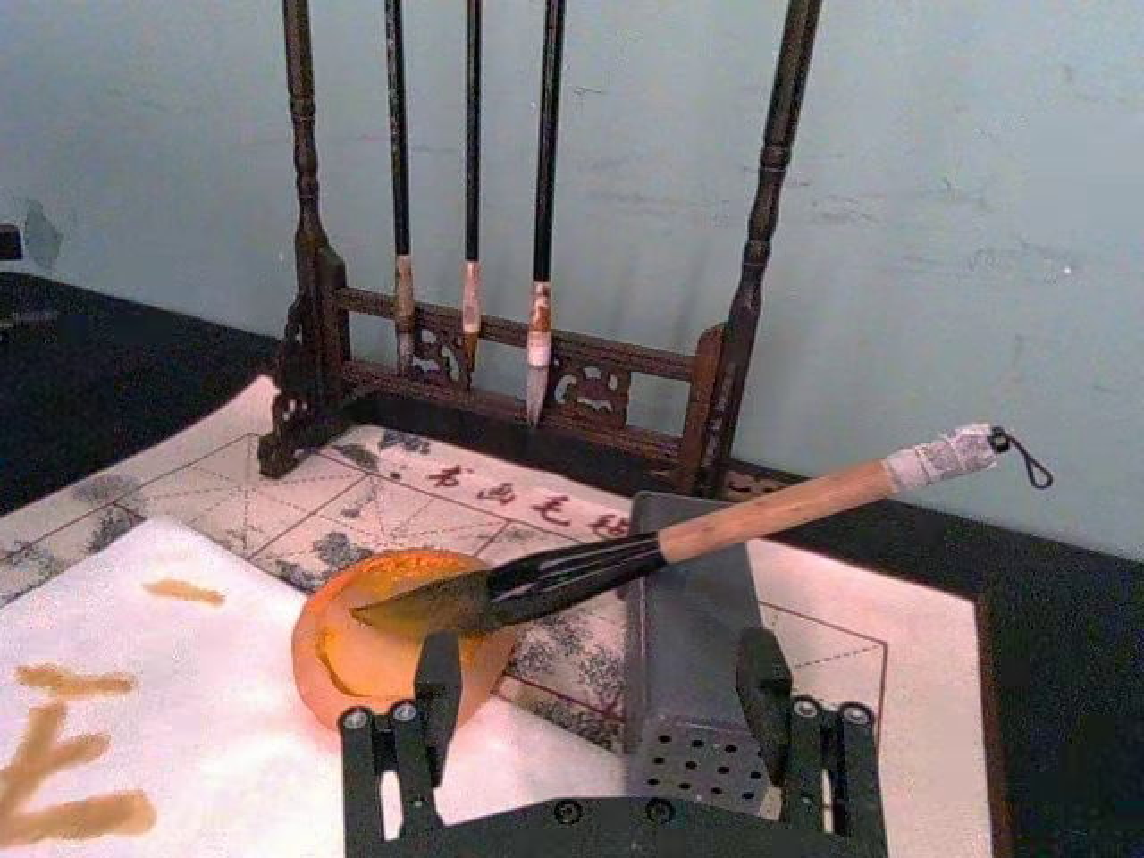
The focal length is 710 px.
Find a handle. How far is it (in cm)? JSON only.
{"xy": [958, 454], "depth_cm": 21.7}
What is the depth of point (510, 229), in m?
0.492
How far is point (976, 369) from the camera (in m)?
0.401
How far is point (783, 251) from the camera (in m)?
0.420
